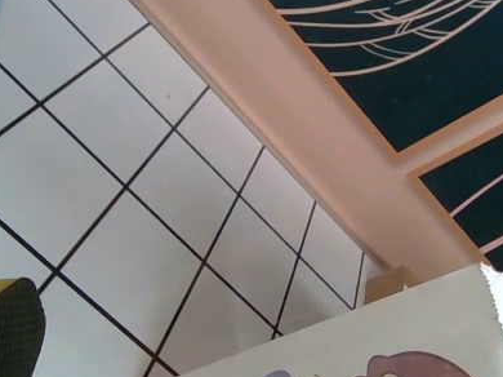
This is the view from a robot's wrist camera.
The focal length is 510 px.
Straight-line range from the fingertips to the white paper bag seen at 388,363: 6 inches.
